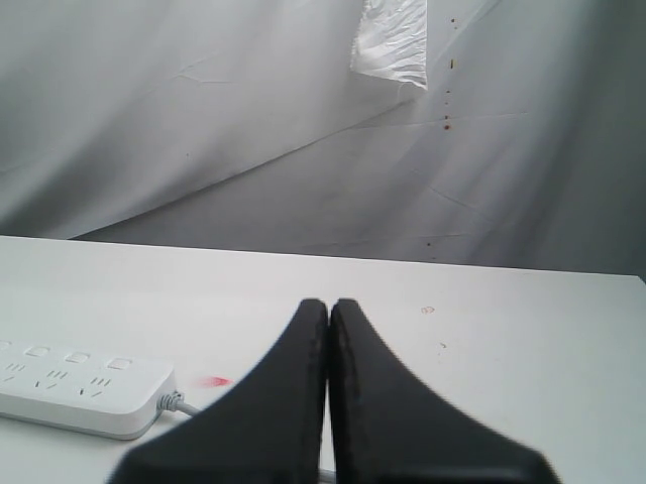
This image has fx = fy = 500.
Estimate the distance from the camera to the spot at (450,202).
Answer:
42.1 inches
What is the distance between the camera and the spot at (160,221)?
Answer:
44.4 inches
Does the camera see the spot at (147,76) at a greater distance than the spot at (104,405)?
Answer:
yes
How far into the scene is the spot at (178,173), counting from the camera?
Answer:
42.7 inches
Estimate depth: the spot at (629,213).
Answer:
41.6 inches
